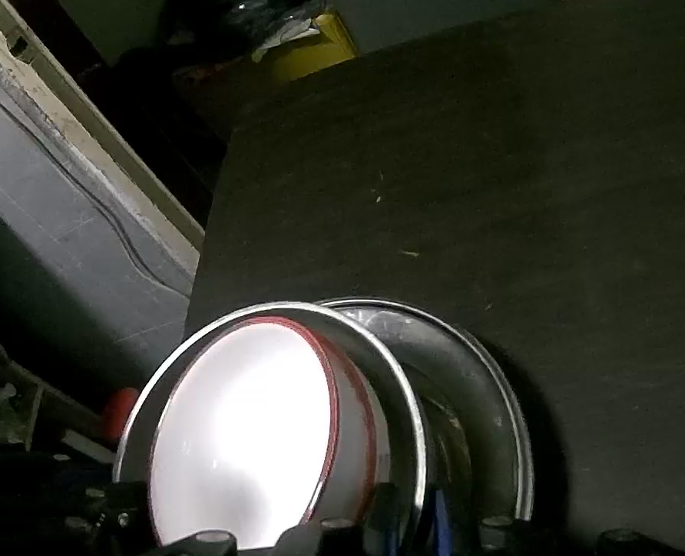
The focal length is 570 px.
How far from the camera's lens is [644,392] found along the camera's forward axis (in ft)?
0.638

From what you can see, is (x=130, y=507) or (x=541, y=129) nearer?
(x=130, y=507)

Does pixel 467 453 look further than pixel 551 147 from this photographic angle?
No

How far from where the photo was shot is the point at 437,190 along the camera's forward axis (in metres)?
0.310

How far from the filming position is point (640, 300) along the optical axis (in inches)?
8.60

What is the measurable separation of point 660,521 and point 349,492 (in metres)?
0.117

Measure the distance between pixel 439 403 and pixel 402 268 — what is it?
0.109 metres

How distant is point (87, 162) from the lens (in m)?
0.822

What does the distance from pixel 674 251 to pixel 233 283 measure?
0.242 metres

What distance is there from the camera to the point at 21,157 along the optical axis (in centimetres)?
79.5

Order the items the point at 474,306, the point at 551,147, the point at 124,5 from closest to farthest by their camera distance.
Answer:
the point at 474,306, the point at 551,147, the point at 124,5

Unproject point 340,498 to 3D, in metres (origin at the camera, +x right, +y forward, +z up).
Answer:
(-0.001, 0.132, -0.054)

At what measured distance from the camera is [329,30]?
150.4 cm

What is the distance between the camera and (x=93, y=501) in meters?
0.169

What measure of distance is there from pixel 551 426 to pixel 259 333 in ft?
0.387

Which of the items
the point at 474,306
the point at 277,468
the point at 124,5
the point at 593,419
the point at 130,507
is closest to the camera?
the point at 277,468

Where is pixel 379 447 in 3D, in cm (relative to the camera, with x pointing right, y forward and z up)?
(0.9, 14.5, -4.4)

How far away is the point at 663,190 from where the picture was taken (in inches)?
9.71

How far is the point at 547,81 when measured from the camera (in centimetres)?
33.2

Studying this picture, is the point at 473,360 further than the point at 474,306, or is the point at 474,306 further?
the point at 474,306

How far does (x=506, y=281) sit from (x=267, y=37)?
146.6 centimetres

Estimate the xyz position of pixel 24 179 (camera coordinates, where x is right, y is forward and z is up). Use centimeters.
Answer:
(-52.5, 82.5, 17.8)

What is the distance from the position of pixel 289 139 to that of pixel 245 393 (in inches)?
10.96
